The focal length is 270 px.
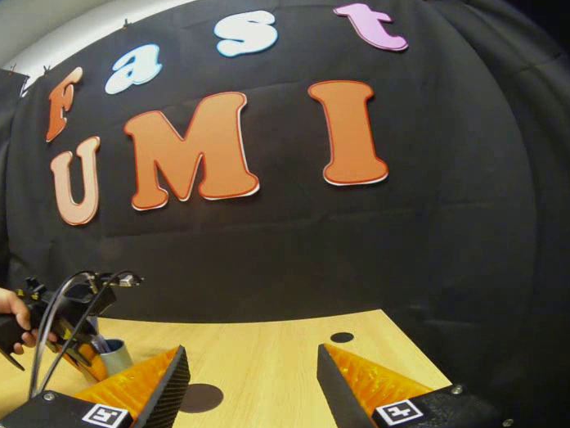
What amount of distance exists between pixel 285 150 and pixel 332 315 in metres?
0.486

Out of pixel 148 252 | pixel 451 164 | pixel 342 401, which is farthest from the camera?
pixel 148 252

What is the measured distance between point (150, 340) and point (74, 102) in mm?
982

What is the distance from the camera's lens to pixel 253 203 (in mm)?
629

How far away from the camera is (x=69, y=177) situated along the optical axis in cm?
68.0

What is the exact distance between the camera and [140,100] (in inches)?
25.09

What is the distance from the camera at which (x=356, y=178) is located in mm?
601

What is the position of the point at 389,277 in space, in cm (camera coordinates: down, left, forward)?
(17.3, -27.1, 61.2)

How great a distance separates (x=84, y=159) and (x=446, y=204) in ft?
3.570

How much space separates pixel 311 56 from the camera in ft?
1.934

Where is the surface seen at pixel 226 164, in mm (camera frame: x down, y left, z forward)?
(-139, 139, 624)

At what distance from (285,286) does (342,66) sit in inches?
26.36

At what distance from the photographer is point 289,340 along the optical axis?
1.687 feet

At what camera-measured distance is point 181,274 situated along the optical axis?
657mm

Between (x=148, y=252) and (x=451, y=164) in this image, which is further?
(x=148, y=252)

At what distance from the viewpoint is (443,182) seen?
575mm

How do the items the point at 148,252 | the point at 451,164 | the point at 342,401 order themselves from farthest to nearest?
the point at 148,252 > the point at 451,164 > the point at 342,401

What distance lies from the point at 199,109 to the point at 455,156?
68.4 cm

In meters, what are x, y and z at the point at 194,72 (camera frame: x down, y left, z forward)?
(-0.470, 0.238, 0.618)

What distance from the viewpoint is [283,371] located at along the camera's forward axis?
0.390 m

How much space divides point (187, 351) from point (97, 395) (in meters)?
0.494

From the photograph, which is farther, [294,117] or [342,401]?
[294,117]
